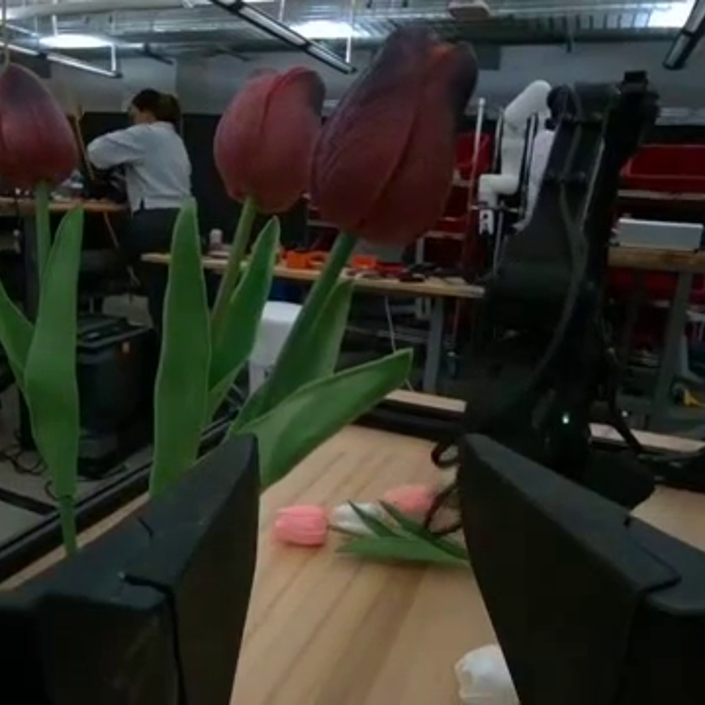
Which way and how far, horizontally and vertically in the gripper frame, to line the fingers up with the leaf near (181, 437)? Left 2.0 inches, down 1.3 inches.
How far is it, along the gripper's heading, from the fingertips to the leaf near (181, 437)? Approximately 3.1 inches.
